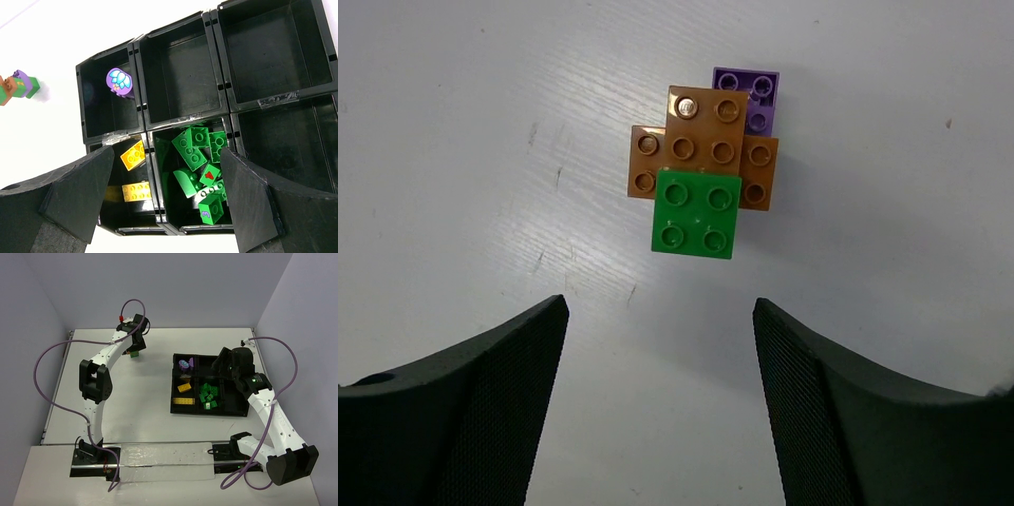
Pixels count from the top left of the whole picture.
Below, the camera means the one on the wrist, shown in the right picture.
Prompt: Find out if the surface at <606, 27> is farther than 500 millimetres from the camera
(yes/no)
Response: No.

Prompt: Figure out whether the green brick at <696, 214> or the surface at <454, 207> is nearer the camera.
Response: The green brick at <696, 214>.

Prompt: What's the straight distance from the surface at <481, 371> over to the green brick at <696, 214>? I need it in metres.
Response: 0.093 metres.

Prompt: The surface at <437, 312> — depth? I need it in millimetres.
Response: 284 millimetres.

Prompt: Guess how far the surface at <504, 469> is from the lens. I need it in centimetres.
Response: 10.1 centimetres.

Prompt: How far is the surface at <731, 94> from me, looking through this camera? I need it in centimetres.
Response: 16.2 centimetres.

